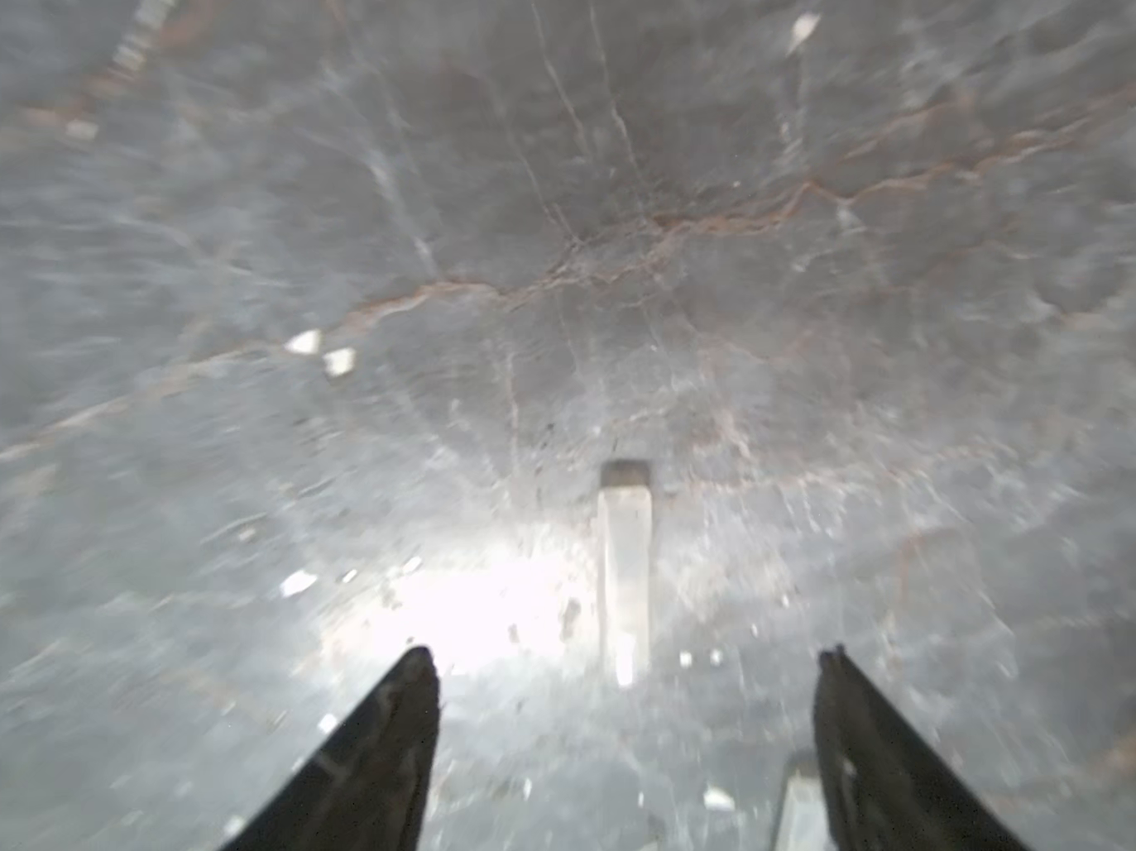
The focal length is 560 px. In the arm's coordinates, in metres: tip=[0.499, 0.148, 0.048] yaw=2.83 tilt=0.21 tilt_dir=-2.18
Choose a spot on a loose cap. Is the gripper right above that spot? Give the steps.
Loose cap: at (624, 566)
Spot straight below the gripper: (628, 555)
Offset right in the image ~ -0.001 m
Offset up in the image ~ -0.003 m
Image right, in the arm's axes = (cos(yaw), sin(yaw)) = (cos(2.83), sin(2.83)) = (-0.952, 0.307)
Image up, in the arm's axes = (-sin(yaw), cos(yaw)) = (-0.307, -0.952)
Move = offset right * image right + offset up * image up = -0.001 * (-0.952, 0.307) + (-0.003) * (-0.307, -0.952) = (0.002, 0.003) m
New position = tip + move = (0.499, 0.148) + (0.002, 0.003) = (0.501, 0.151) m
Length of the move = sqrt(0.002**2 + 0.003**2) = 0.004 m
Lined up (within 0.02 m)? 0.004 < 0.02, so yes
